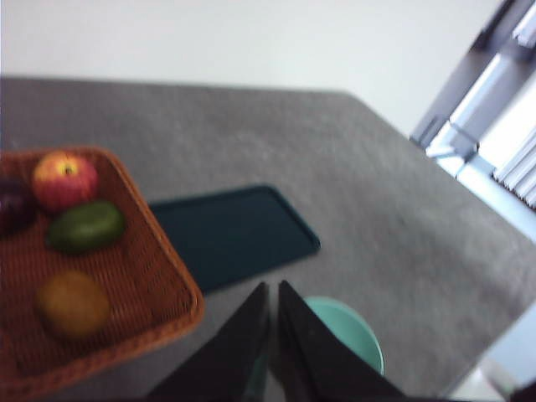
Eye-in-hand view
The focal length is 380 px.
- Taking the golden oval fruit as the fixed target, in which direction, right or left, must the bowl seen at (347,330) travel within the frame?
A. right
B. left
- B. left
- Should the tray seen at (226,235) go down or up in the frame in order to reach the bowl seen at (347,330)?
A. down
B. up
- A. down
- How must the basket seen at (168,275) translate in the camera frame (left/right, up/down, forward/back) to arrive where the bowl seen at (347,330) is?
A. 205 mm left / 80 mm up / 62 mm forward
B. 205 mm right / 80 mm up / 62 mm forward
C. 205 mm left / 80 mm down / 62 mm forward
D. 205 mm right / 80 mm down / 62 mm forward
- D. 205 mm right / 80 mm down / 62 mm forward
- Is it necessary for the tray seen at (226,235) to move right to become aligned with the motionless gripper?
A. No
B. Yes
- B. Yes
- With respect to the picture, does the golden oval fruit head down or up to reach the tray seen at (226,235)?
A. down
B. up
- B. up
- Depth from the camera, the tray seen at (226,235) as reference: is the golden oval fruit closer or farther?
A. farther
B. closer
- B. closer
